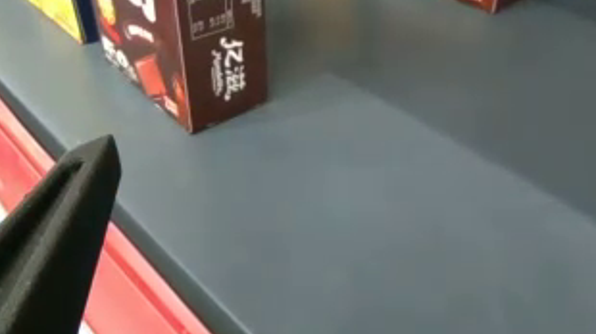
3D dist pixel (50, 196) to pixel (520, 311): 17.3 centimeters
pixel (520, 308) or pixel (50, 196) in front: Pixel (50, 196)
camera-to-pixel (162, 271) distance: 24.4 centimeters
camera-to-pixel (383, 298) distance: 22.5 centimeters
nearer of pixel (520, 311) and pixel (247, 56): Pixel (520, 311)
